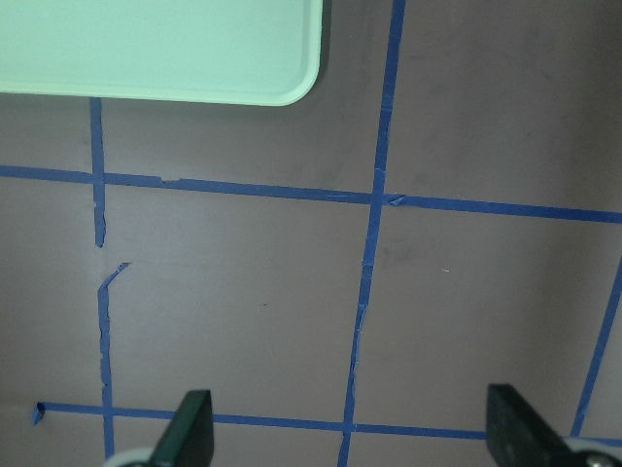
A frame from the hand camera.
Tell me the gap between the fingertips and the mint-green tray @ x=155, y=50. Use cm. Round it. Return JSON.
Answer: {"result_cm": 32}
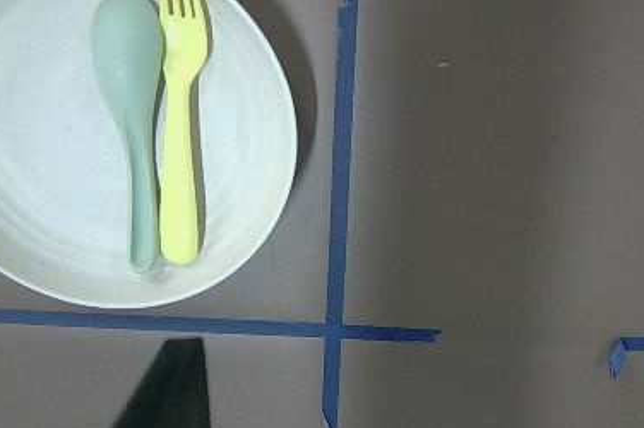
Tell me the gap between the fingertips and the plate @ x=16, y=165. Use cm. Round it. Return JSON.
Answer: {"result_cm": 35}
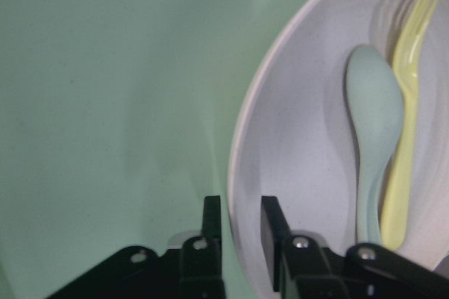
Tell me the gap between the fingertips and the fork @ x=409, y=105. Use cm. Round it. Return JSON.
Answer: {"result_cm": 12}
